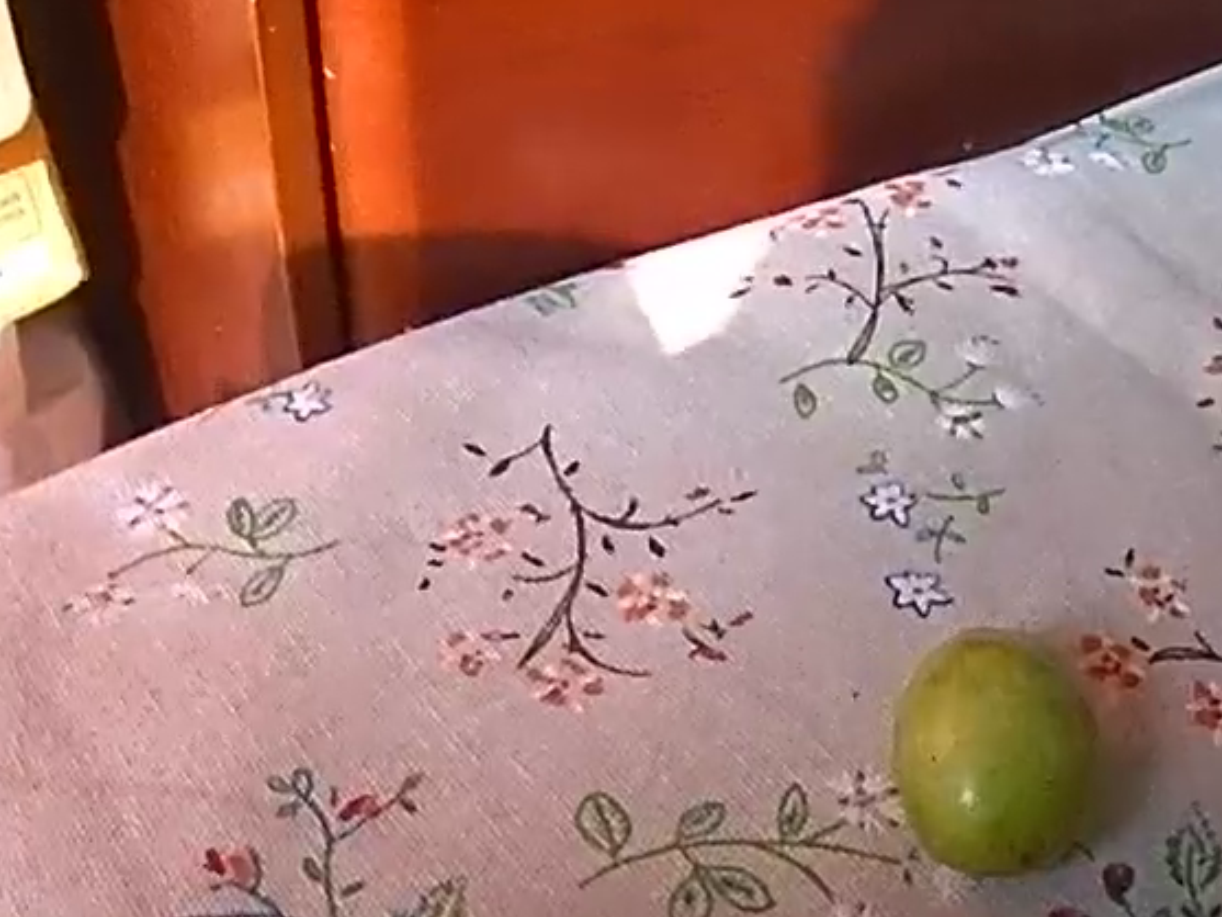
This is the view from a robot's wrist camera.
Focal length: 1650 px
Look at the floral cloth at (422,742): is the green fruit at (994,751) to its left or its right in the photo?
right
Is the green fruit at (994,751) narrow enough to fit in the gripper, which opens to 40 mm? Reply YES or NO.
YES
